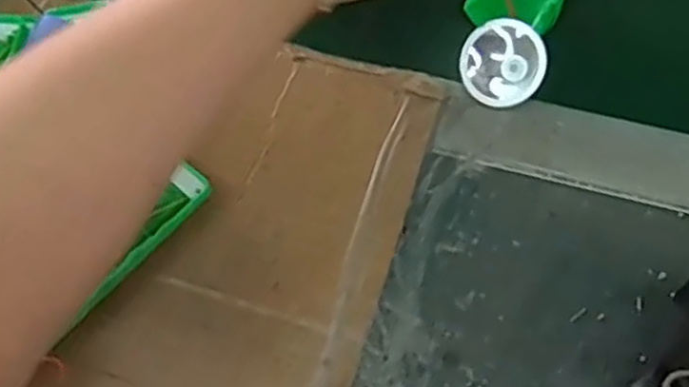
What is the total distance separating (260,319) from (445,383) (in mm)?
90

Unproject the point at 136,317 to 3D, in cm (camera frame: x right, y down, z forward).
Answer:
(-9.5, 5.6, 36.3)

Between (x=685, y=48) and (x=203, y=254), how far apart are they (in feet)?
2.114

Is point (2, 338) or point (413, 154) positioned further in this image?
point (413, 154)

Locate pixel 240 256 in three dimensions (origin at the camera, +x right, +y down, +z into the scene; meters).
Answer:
(-0.049, 0.030, 0.372)

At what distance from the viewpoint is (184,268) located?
371mm

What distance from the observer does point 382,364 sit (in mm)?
351

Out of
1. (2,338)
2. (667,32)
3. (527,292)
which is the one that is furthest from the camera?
(667,32)

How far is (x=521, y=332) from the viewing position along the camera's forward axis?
0.348 meters

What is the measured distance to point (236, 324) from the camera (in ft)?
1.182

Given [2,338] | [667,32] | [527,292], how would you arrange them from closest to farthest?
1. [2,338]
2. [527,292]
3. [667,32]

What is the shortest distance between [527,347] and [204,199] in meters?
0.168

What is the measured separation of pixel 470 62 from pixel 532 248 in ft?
0.328

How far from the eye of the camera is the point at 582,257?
0.355 meters

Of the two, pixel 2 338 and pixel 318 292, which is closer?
pixel 2 338

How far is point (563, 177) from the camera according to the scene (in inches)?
14.47

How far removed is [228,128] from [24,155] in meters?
0.181

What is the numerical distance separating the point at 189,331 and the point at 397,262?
10.0cm

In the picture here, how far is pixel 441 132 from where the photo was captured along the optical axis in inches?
15.02

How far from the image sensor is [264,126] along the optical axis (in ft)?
1.293

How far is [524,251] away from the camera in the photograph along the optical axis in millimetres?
360

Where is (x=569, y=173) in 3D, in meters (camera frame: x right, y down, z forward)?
(0.111, -0.010, 0.367)

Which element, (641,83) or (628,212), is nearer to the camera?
(628,212)
